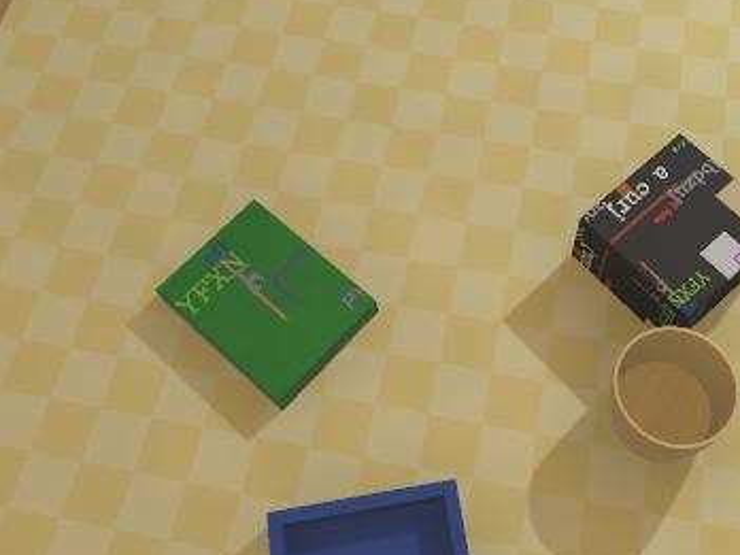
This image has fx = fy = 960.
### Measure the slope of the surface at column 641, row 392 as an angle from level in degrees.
About 0°.

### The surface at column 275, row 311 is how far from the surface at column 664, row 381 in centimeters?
About 18.7 centimeters.

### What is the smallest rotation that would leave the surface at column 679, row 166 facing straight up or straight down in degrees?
About 0°.

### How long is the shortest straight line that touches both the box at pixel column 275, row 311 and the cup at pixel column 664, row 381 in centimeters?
About 11.6 centimeters.

